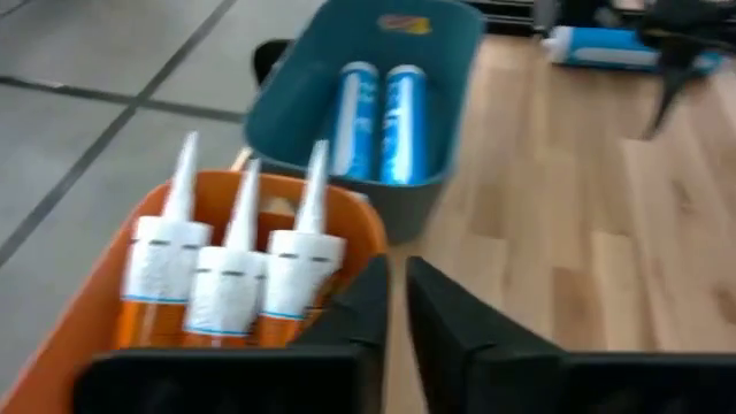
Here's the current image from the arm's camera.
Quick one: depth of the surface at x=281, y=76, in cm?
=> 36.2
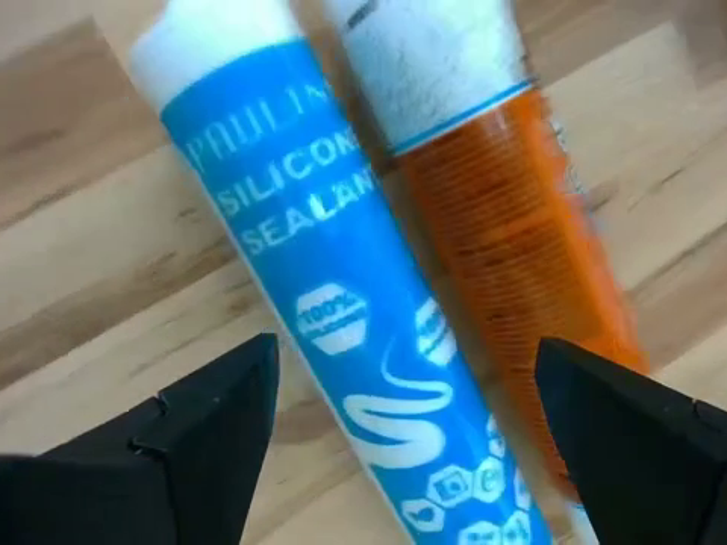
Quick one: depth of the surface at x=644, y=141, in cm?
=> 17.3
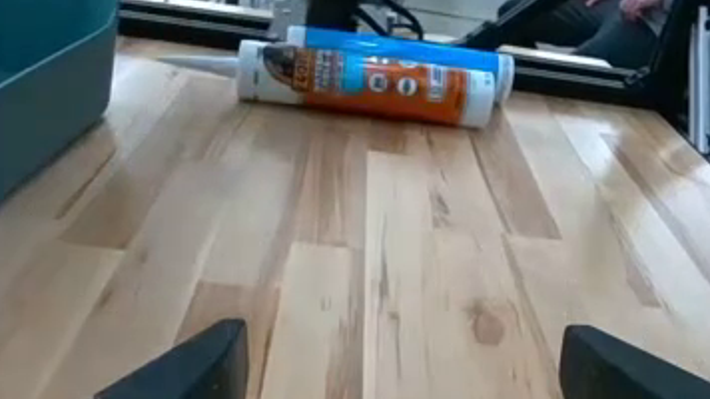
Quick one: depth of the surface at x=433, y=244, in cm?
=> 40.1
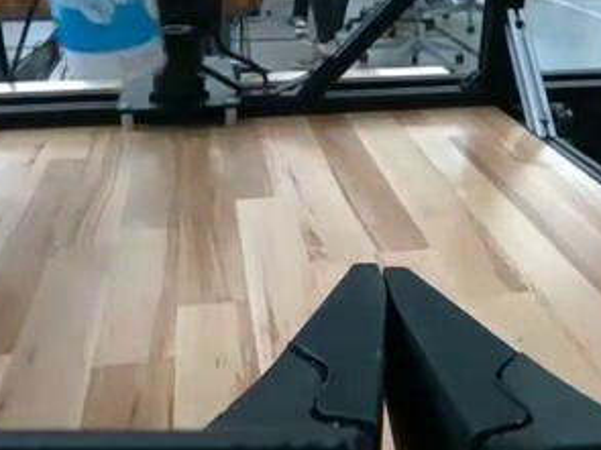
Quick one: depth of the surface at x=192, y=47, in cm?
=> 67.9
